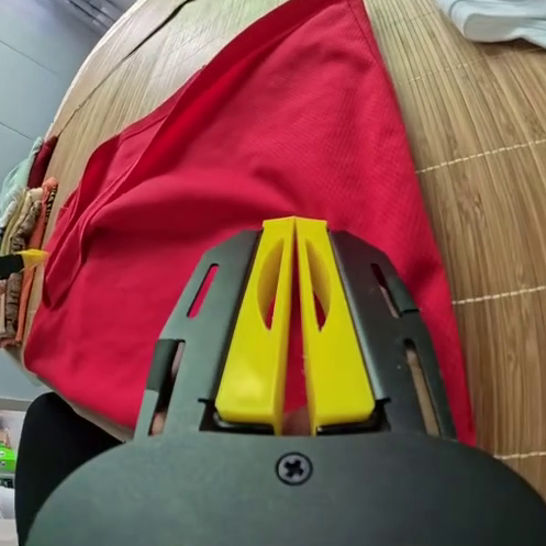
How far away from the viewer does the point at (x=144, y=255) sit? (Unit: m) 0.308 metres.
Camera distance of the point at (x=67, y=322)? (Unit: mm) 408 millimetres.
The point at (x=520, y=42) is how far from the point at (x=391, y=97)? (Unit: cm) 10.9 centimetres.
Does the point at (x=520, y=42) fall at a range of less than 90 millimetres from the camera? No.
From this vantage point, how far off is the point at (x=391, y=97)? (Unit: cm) 16.7 centimetres.
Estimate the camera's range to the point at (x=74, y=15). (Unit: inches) 67.4 inches.
